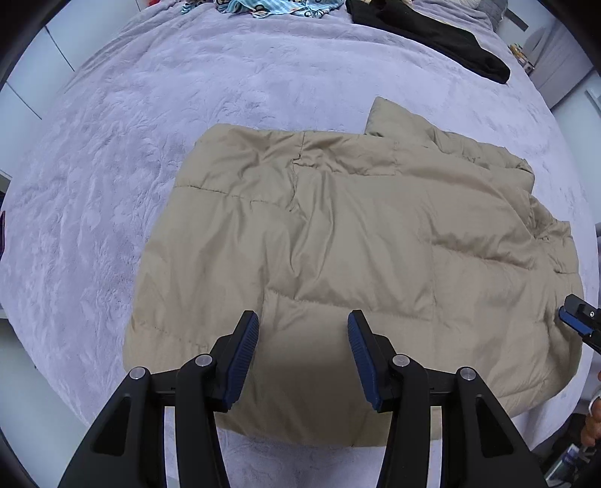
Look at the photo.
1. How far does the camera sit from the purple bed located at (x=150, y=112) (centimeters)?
about 23.9 cm
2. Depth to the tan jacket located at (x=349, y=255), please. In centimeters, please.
about 15.0 cm
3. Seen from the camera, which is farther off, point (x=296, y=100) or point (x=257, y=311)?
point (x=296, y=100)
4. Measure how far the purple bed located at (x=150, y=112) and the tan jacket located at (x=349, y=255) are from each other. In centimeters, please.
about 34.7 cm
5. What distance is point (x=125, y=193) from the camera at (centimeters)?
about 21.4 cm
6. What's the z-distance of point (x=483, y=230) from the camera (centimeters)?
about 14.5 cm
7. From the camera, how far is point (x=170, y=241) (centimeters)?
about 14.8 cm
